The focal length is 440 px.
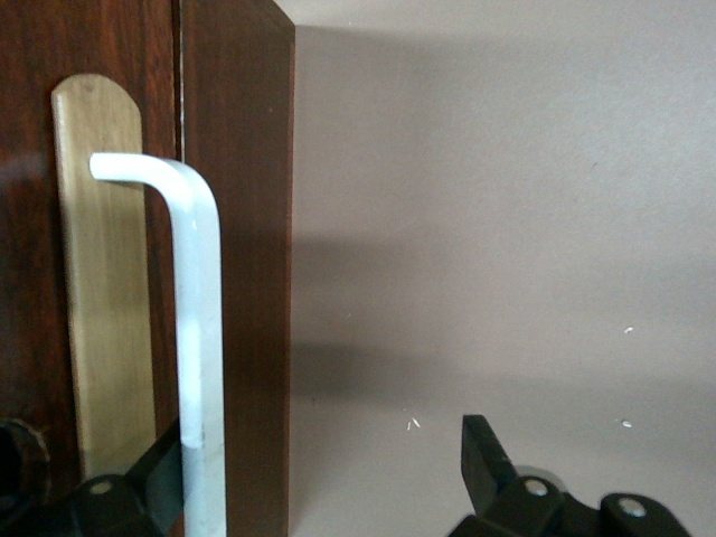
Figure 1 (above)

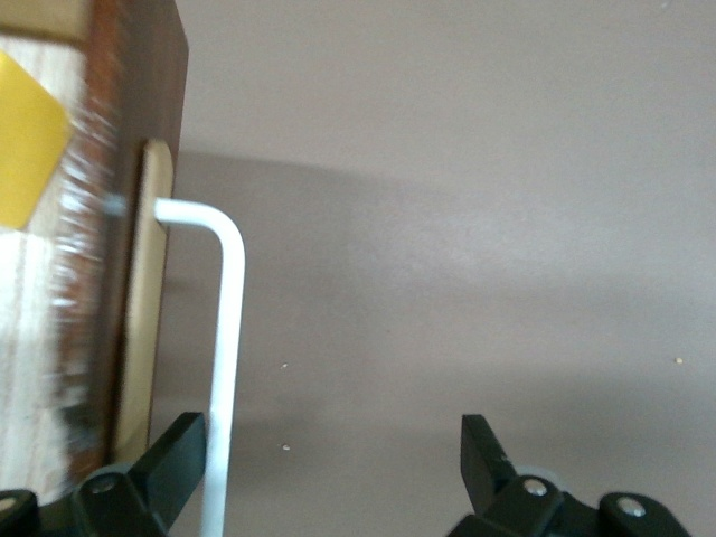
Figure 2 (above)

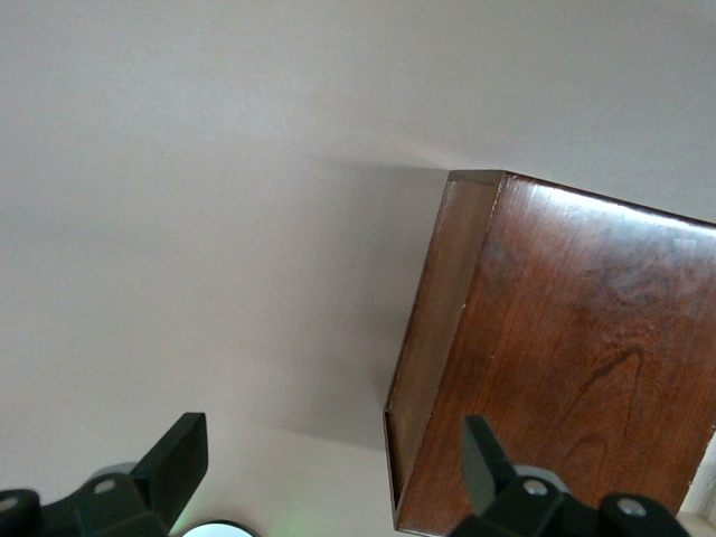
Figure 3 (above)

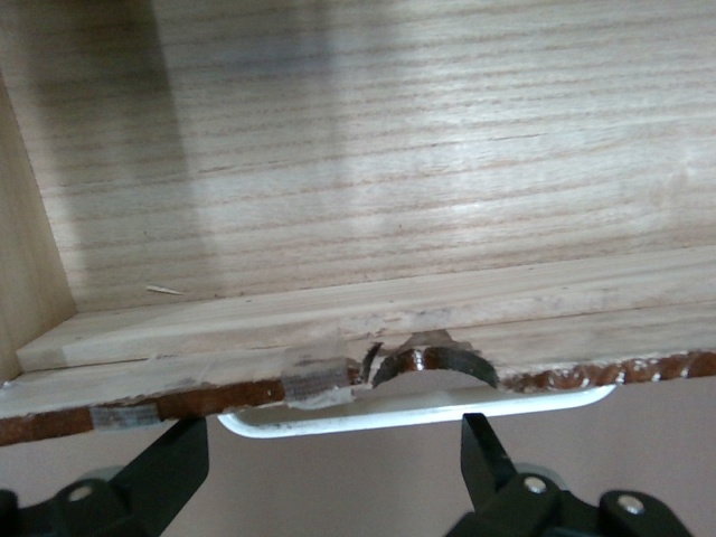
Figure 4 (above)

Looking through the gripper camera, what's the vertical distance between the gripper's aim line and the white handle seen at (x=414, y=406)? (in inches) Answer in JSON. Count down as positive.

{"down_in": -0.2}

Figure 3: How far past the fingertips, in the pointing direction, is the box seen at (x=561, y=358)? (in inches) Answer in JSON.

{"result_in": 8.1}

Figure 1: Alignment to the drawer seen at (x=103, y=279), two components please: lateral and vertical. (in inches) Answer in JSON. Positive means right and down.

{"right_in": -2.6, "down_in": -2.5}

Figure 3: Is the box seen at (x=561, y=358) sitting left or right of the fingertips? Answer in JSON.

{"result": "right"}

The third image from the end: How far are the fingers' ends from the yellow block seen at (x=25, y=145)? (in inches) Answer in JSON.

{"result_in": 6.2}

